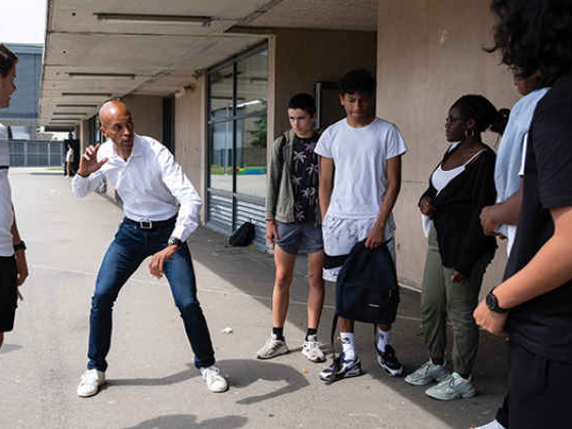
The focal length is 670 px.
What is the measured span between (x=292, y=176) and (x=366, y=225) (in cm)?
92

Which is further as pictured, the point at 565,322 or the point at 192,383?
the point at 192,383

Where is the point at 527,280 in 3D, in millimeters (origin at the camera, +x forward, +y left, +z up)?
(1777, -635, -172)

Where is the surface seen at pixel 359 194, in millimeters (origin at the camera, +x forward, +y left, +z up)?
(4349, -478, 133)

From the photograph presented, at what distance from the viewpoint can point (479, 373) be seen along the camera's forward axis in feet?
15.2

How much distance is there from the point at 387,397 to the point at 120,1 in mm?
5425

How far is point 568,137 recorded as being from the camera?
1683mm

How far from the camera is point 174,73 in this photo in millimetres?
14125

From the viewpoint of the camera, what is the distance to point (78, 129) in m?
41.9

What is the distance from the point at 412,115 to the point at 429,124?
1.16ft

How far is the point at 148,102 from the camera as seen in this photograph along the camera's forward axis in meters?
20.5

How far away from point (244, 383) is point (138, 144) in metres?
1.72

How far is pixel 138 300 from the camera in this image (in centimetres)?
696

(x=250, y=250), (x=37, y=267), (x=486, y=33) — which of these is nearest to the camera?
(x=486, y=33)

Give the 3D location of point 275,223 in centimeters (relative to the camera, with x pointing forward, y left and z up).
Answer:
(507, 8, -7)

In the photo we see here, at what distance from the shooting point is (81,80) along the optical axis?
603 inches

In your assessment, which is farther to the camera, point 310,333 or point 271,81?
point 271,81

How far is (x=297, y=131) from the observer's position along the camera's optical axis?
5010 mm

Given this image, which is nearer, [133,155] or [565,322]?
[565,322]

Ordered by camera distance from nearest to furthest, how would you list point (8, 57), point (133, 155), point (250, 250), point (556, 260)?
point (556, 260) < point (8, 57) < point (133, 155) < point (250, 250)

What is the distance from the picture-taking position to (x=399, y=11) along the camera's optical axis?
7.52m

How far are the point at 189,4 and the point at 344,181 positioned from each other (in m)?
4.23

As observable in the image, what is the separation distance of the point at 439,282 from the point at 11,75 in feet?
9.00
